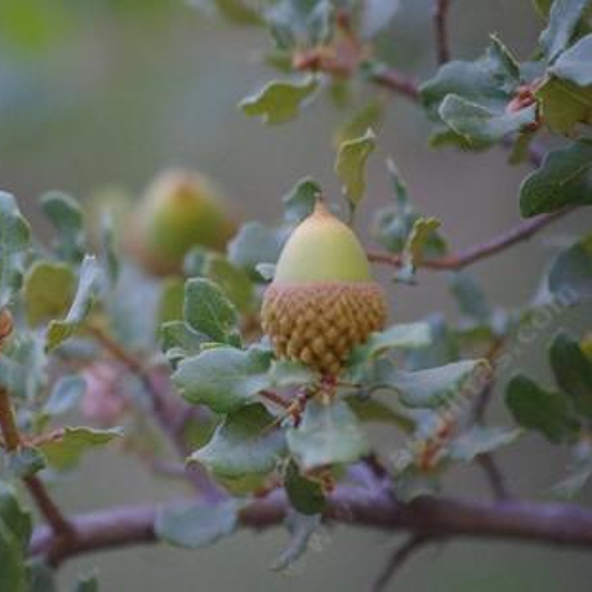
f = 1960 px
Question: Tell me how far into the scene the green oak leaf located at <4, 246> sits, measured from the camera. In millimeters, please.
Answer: The green oak leaf located at <4, 246> sits about 259mm away.

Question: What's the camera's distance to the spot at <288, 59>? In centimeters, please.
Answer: I'd say 31.5cm.

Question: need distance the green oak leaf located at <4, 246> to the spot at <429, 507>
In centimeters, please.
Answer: Best guess: 8.8cm.

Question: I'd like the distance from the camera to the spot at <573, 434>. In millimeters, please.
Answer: 301mm or so.

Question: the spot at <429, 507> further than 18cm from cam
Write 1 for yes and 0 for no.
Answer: 1

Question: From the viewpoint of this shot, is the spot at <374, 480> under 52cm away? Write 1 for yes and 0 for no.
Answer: 1

